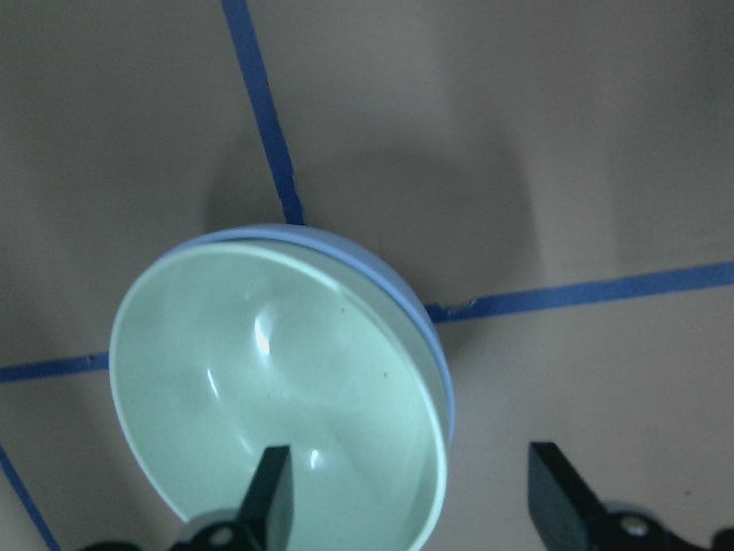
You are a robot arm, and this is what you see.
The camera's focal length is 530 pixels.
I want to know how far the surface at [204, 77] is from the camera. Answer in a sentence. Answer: From the viewpoint of this photo, the surface at [204, 77] is 0.218 metres away.
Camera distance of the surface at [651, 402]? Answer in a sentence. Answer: The surface at [651, 402] lies at roughly 0.236 metres from the camera.
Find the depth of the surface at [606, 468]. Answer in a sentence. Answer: The camera is separated from the surface at [606, 468] by 0.254 metres.
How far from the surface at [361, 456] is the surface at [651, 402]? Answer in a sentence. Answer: A straight line from the surface at [651, 402] to the surface at [361, 456] would be 0.131 metres long.
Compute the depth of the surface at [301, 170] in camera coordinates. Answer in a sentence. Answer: The distance between the lens and the surface at [301, 170] is 0.226 metres.
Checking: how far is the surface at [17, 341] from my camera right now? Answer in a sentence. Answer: The distance between the lens and the surface at [17, 341] is 0.293 metres.
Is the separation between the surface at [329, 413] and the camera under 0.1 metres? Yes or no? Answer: no
